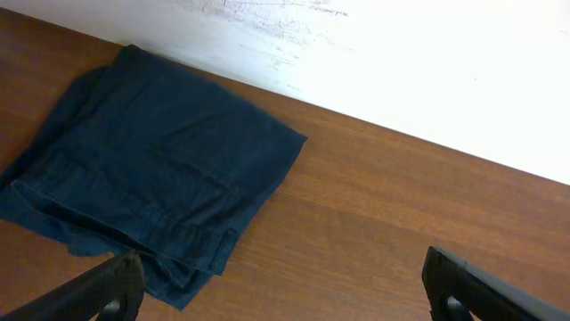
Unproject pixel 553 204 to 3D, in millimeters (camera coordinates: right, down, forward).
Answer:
(434, 70, 465)

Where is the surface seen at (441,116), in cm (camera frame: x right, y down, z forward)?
(21.6, -6.3, 40.2)

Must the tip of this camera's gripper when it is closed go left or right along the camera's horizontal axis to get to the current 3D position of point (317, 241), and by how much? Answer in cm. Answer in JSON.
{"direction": "right", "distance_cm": 4.2}

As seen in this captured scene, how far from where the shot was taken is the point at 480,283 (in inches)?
2.72

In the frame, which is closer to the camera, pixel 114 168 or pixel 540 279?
pixel 114 168

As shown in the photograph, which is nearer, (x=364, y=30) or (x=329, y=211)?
(x=364, y=30)

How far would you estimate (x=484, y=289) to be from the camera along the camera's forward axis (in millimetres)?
67

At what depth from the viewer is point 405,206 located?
1.381 feet

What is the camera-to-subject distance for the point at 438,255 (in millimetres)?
87

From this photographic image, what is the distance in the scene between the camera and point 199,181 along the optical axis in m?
0.34

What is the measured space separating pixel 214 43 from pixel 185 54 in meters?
0.06

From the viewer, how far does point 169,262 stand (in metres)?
0.32

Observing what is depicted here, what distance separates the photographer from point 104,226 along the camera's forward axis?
1.034 feet

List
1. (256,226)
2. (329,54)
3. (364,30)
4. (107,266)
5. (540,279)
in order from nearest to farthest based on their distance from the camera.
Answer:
(107,266)
(364,30)
(329,54)
(256,226)
(540,279)

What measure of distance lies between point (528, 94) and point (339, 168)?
23.8cm

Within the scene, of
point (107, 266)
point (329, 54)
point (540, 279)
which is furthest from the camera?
point (540, 279)

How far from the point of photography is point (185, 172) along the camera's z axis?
1.132 ft

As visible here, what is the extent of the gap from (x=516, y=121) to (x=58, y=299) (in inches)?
18.81

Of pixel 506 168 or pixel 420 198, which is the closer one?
pixel 420 198

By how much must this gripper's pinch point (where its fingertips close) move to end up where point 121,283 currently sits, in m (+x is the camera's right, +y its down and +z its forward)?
(-0.047, 0.002, -0.013)

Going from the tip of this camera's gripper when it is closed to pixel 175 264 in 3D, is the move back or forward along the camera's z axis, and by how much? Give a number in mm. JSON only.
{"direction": "forward", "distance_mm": 224}

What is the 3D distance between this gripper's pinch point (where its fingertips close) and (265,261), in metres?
0.28

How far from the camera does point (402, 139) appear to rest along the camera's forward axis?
1.503ft

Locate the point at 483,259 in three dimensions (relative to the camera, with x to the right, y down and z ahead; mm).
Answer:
(284, 142, 413)

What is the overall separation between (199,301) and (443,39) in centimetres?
39.2

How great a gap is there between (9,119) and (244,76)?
31.1 centimetres

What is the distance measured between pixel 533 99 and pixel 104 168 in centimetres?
49.9
